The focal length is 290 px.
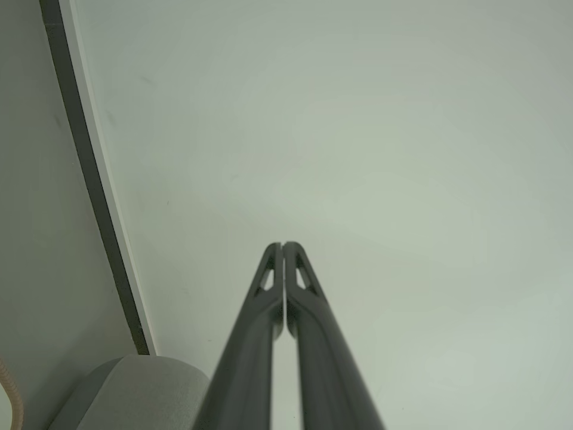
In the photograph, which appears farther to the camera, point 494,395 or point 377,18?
point 494,395

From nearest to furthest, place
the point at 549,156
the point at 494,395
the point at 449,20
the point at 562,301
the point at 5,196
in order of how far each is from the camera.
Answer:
the point at 5,196 → the point at 449,20 → the point at 549,156 → the point at 562,301 → the point at 494,395

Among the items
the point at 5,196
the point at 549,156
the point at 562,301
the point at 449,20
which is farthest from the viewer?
the point at 562,301

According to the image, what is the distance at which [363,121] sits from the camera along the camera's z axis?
638 mm

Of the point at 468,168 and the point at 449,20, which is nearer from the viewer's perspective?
the point at 449,20

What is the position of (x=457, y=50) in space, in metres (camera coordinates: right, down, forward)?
(0.336, -0.323, 0.580)

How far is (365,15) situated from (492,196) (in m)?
0.492

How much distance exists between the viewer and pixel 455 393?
0.983 metres

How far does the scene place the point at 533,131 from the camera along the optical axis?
0.630 m

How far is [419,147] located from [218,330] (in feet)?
2.473

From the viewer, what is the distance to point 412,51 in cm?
58.4

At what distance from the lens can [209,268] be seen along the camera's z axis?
79.4cm

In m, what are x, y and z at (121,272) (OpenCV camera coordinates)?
(-0.464, 0.161, 0.794)

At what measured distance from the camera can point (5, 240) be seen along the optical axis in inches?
19.17

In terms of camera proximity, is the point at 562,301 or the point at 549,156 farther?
the point at 562,301

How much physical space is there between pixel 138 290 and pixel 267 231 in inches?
16.83

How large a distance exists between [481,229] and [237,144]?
2.069 ft

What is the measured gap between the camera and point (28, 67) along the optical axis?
534 millimetres

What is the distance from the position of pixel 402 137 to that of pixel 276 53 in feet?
1.047

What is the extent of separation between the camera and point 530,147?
643 millimetres

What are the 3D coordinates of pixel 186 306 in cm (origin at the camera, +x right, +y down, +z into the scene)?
(-29.8, 27.4, 85.1)

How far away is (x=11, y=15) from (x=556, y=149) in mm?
1125

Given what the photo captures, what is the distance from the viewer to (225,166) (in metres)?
0.679
